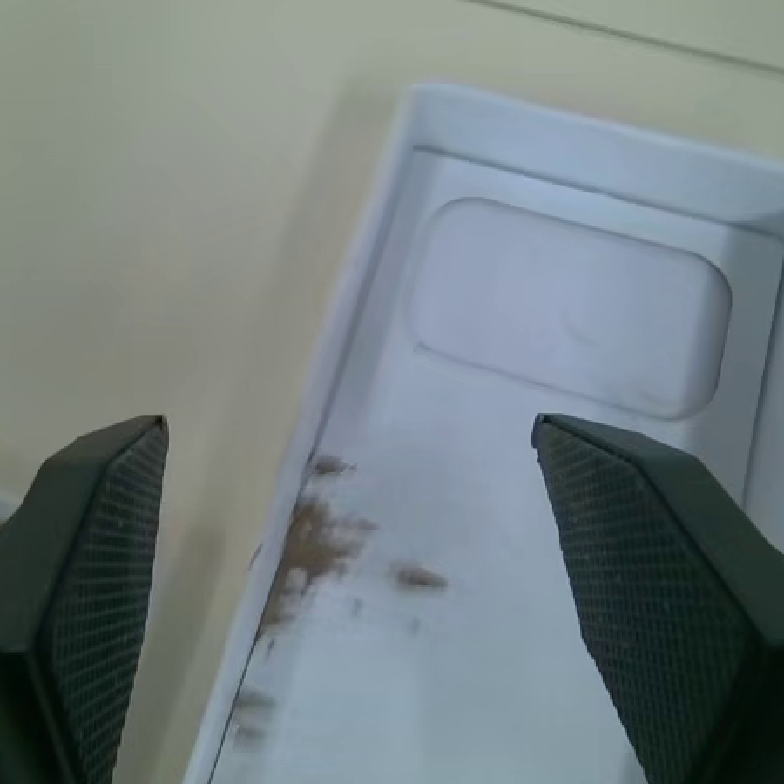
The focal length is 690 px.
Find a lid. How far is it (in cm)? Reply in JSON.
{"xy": [579, 323], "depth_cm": 16.6}
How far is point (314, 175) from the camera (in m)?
0.172
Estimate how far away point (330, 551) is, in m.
0.151
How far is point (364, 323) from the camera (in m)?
0.166
